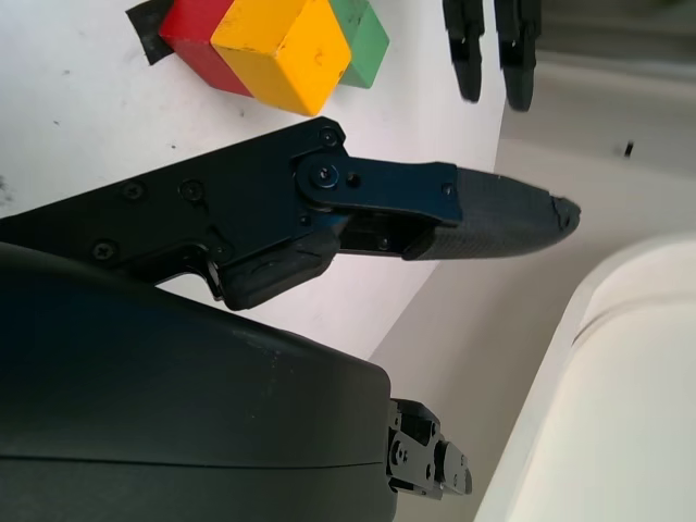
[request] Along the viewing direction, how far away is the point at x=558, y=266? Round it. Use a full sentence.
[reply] From the viewpoint of this photo, the point at x=558, y=266 is 1.12 metres away.
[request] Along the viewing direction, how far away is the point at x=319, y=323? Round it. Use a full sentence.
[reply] From the viewpoint of this photo, the point at x=319, y=323 is 0.54 metres away.
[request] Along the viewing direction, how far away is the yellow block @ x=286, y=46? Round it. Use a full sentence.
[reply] From the viewpoint of this photo, the yellow block @ x=286, y=46 is 0.20 metres away.
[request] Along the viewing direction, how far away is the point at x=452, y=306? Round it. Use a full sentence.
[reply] From the viewpoint of this photo, the point at x=452, y=306 is 1.05 metres away.
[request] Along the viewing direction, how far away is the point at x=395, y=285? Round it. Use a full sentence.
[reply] From the viewpoint of this photo, the point at x=395, y=285 is 0.72 metres away.
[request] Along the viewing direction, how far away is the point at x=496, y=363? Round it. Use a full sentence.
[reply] From the viewpoint of this photo, the point at x=496, y=363 is 0.95 metres away.
